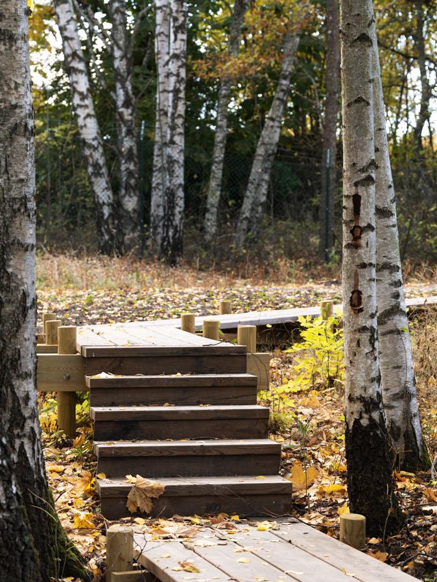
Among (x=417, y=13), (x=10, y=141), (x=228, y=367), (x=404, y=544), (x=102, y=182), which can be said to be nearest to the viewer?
(x=10, y=141)

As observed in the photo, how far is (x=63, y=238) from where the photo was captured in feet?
78.6

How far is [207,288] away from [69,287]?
234cm

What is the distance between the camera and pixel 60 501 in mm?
7326

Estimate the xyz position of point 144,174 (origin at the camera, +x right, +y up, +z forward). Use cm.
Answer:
(-192, 302, 2845)

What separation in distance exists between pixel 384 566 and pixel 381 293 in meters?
2.83

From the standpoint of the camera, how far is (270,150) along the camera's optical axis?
24600 millimetres

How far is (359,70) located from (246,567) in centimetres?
311

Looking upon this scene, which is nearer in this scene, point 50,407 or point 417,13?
point 50,407

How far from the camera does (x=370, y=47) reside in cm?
696

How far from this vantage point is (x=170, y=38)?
68.2 feet

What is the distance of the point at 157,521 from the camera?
6847 millimetres

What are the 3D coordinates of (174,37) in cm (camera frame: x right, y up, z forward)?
(-84, 472, 2083)

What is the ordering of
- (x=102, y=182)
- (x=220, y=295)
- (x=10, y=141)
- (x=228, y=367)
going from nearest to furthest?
(x=10, y=141)
(x=228, y=367)
(x=220, y=295)
(x=102, y=182)

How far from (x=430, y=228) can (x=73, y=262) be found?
6976 millimetres

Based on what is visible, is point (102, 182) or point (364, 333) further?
point (102, 182)

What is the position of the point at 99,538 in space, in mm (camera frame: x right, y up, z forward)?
(-747, -1561, 6705)

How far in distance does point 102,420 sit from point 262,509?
4.68 ft

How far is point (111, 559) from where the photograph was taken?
19.1 feet

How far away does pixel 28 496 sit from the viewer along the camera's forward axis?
5689 mm

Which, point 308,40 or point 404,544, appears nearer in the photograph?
point 404,544

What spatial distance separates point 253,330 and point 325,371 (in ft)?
5.30

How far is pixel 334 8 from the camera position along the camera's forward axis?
22519mm
